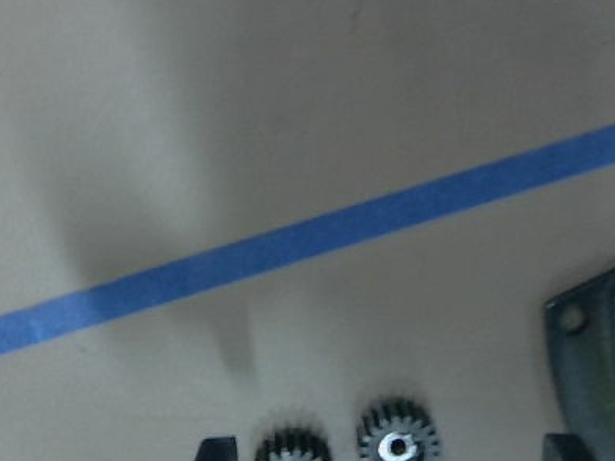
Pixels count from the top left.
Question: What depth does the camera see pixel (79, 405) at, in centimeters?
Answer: I'd estimate 19.5 centimeters.

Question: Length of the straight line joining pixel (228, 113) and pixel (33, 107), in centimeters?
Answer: Estimated: 4.7 centimeters.

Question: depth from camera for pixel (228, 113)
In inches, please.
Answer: Around 7.1 inches.

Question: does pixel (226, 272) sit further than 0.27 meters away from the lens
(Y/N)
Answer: N

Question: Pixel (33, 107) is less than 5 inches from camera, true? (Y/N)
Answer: N

